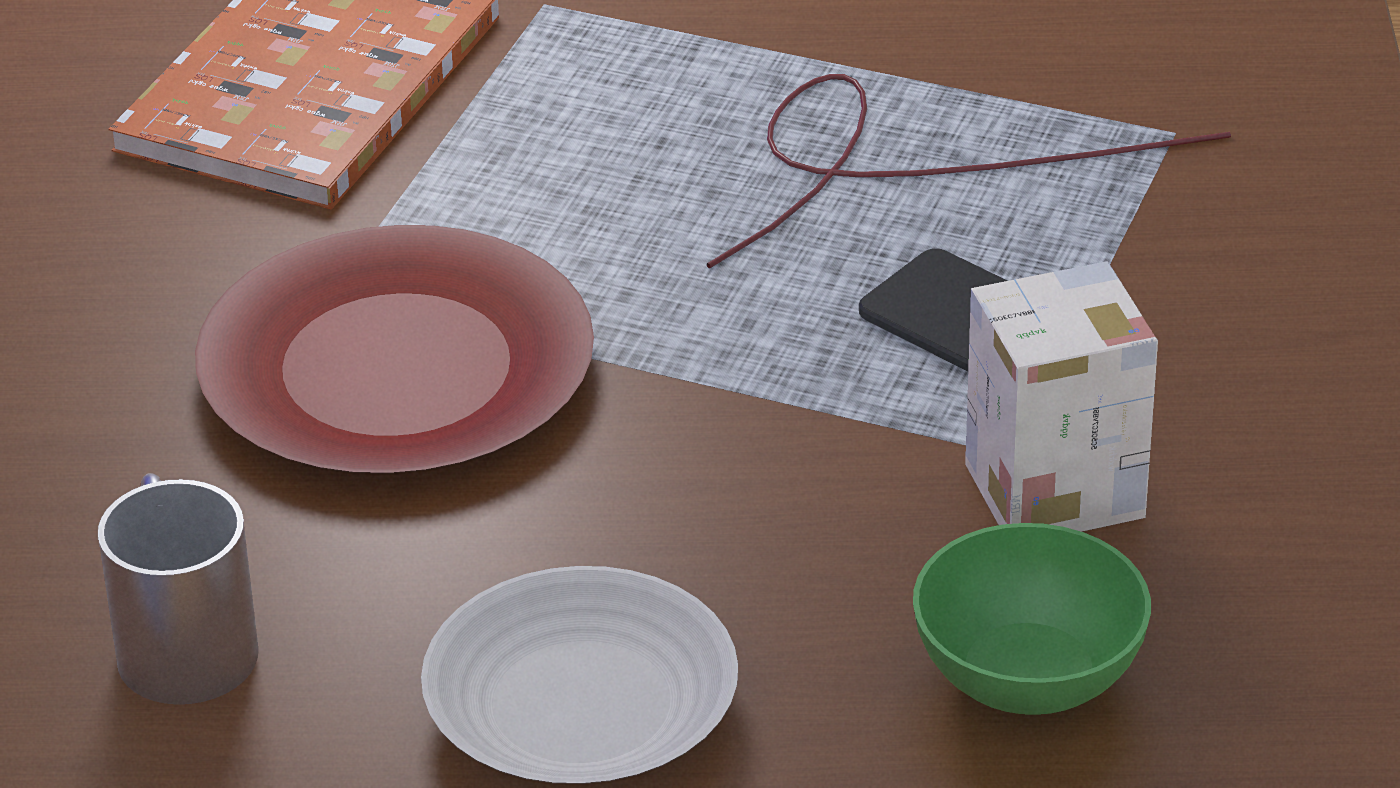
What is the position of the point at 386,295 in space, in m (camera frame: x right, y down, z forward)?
(-0.178, -0.056, 2.281)

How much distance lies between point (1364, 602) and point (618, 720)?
15.50 inches

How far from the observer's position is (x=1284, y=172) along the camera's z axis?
93.15 inches

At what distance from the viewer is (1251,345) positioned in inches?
88.17

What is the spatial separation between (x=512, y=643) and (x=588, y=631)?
4.0 centimetres

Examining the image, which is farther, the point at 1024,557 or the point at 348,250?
the point at 348,250

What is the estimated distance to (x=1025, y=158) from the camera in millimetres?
2381

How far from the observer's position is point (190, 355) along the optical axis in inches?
88.53

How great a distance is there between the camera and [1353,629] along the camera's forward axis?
2.06 metres

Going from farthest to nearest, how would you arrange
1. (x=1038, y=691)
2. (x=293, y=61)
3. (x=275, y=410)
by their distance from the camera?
(x=293, y=61) > (x=275, y=410) > (x=1038, y=691)

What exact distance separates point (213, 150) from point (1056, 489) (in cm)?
58.3

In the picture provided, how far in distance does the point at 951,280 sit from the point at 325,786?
511mm

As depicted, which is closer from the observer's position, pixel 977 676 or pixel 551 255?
pixel 977 676

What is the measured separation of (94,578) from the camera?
82.84 inches

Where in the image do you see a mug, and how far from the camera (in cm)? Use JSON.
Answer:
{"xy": [178, 590], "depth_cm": 198.0}

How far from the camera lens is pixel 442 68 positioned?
8.030ft

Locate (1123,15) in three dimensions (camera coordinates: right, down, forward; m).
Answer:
(0.264, -0.236, 2.497)

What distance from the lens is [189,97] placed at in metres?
2.42
